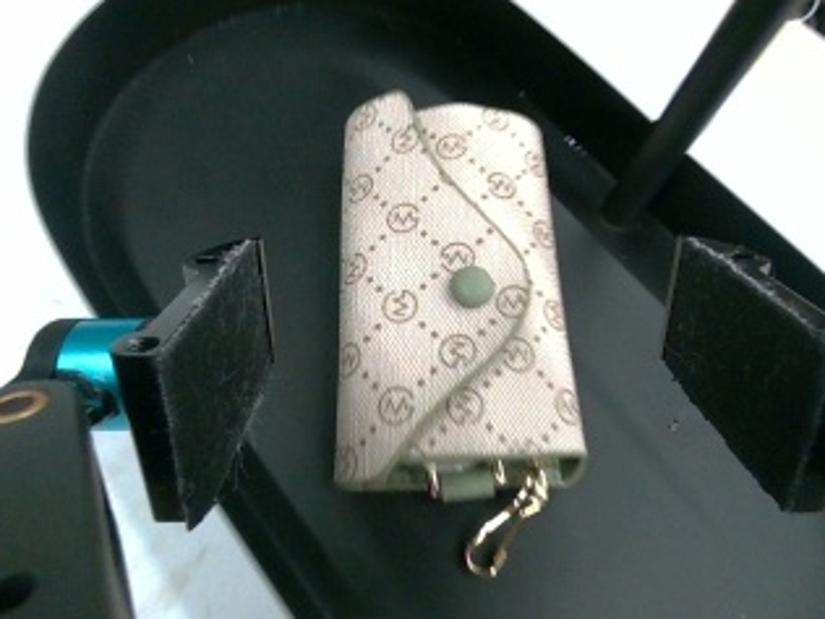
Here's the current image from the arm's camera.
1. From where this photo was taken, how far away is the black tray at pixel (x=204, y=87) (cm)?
Approximately 19.6 cm.
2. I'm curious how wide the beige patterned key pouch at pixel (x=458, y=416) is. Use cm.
Approximately 5.6 cm.
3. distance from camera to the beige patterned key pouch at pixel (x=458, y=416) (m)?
Approximately 0.128 m.
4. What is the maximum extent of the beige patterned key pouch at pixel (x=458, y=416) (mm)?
Approximately 108 mm.
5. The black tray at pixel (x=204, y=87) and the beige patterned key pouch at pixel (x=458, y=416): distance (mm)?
Approximately 147 mm.
